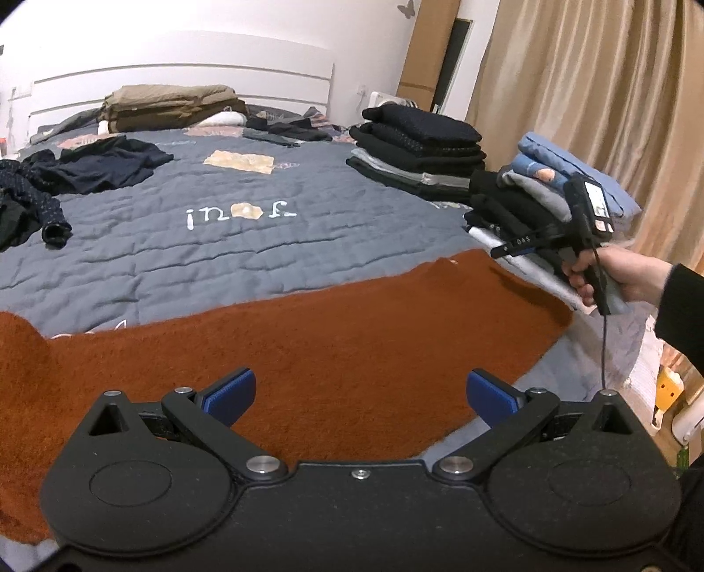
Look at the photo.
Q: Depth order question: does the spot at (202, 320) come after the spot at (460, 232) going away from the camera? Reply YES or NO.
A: NO.
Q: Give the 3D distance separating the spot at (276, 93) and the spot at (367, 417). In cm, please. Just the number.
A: 177.9
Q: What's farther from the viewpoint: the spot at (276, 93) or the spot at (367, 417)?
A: spot at (276, 93)
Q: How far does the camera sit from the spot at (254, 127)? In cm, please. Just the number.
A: 126.3
